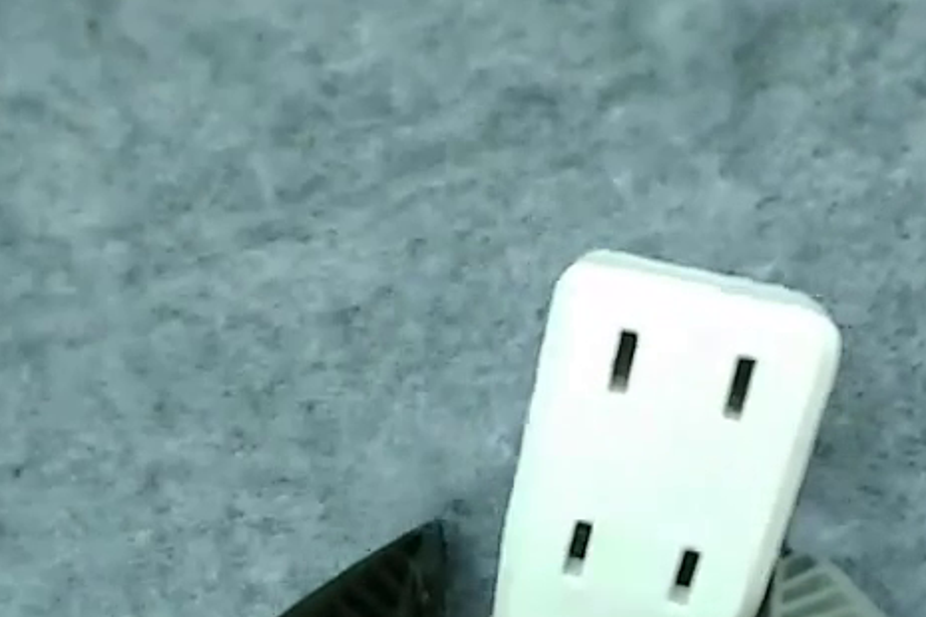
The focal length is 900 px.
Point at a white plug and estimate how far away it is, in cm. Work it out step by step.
Pixel: (686, 379)
Edge pixels: (518, 468), (787, 525)
Span in pixels = √((787 − 518)² + (525 − 468)²) = 275 px
True span ≈ 3.1 cm
Distance from the camera = focal length × true span ÷ span in pixels = 900 × 3.1 ÷ 275 = 10.1 cm
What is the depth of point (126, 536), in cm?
12.5
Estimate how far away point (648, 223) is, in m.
0.11
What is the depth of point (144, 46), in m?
0.10
